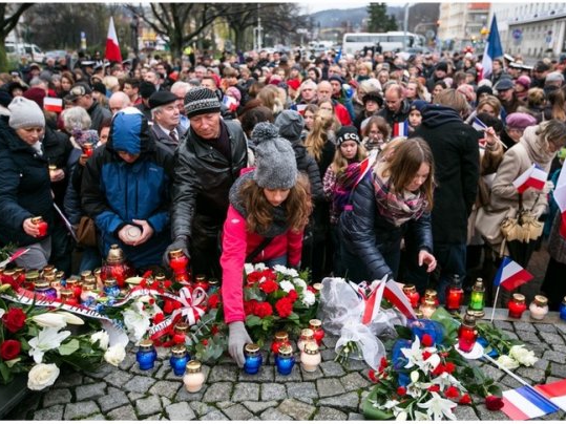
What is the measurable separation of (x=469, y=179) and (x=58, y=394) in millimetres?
3444

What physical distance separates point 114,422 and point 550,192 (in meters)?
5.03

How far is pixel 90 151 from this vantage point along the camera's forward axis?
173 inches

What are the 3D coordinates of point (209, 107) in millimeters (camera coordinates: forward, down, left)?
(3422, -708, 498)

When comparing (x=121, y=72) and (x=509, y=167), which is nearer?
(x=509, y=167)

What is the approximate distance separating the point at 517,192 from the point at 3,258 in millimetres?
4270

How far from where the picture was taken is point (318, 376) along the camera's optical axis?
262 centimetres

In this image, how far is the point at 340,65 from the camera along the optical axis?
16.0 meters

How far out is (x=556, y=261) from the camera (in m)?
4.44

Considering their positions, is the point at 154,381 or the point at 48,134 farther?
the point at 48,134

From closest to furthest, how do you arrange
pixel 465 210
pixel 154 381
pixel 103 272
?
pixel 154 381, pixel 103 272, pixel 465 210

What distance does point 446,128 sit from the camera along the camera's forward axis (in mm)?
4174

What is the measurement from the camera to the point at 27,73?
1506 cm

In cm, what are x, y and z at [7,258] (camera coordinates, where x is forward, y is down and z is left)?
(342, 32, 186)

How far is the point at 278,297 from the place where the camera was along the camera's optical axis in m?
2.87

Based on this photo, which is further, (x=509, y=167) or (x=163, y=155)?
(x=509, y=167)

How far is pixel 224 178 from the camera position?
3603 mm

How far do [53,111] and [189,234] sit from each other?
16.2 ft

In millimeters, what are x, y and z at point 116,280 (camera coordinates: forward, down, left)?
(3252, 442, 1074)

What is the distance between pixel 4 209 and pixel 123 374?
1979mm

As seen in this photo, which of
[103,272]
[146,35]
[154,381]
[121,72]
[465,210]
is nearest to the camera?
[154,381]

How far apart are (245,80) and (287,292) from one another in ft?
37.2

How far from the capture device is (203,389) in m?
2.49
